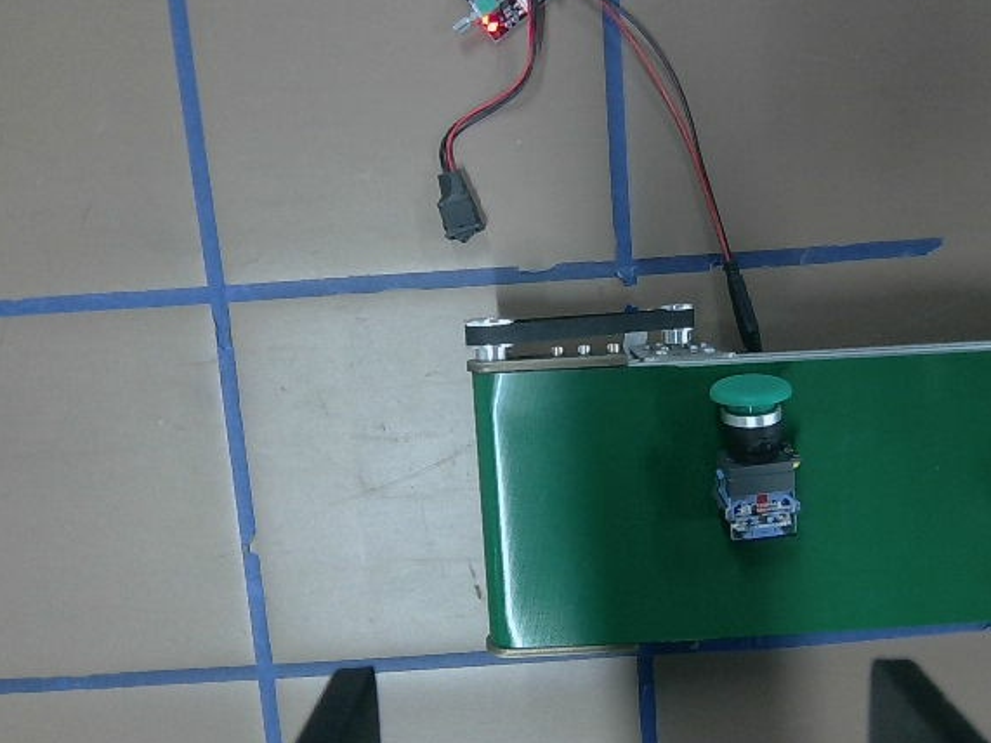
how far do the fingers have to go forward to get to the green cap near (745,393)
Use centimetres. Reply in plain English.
The approach-axis offset between the TCP and the green cap near (745,393) is 24 cm.
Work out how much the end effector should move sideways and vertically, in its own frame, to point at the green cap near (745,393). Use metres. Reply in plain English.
Aligning the claw with the green cap near (745,393) in the tool frame takes 0.08 m right and 0.03 m up.
